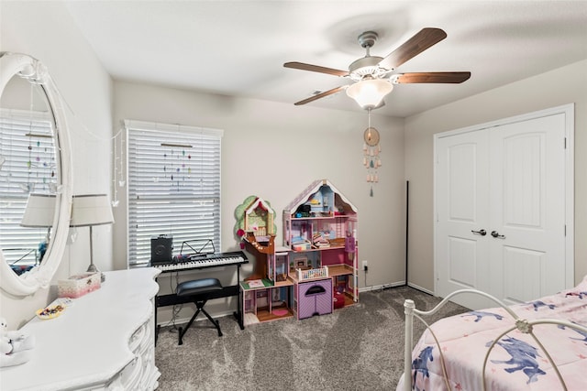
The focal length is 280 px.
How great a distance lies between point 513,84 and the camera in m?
2.93

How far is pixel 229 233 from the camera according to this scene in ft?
10.6

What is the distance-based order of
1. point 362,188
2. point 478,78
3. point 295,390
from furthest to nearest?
point 362,188 → point 478,78 → point 295,390

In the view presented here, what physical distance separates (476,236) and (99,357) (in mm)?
3692

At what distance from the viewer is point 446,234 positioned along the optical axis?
12.1ft

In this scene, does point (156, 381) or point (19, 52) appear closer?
point (19, 52)

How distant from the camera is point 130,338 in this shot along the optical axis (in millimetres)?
1276

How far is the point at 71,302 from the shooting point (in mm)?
1467

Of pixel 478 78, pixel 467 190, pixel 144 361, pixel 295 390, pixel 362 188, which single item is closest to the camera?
pixel 144 361

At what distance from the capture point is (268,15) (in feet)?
5.75

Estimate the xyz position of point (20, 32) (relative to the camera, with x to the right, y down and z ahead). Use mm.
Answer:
(-1198, -717, 1237)

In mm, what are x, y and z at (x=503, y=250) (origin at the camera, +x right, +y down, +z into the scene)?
(2292, 599, 3068)

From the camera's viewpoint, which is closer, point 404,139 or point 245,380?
point 245,380

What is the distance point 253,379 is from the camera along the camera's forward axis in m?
2.11

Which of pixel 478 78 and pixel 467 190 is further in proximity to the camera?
pixel 467 190

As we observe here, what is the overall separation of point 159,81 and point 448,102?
3.35 m

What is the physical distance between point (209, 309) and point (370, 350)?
5.69 ft

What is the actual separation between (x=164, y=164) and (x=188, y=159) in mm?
245

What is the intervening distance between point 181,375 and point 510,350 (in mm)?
2148

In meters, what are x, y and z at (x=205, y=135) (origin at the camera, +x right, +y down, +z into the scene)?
(-0.97, -0.66, 3.12)

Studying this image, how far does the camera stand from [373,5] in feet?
5.49

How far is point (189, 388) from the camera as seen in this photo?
6.60ft

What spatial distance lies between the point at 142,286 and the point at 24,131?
1.04 metres
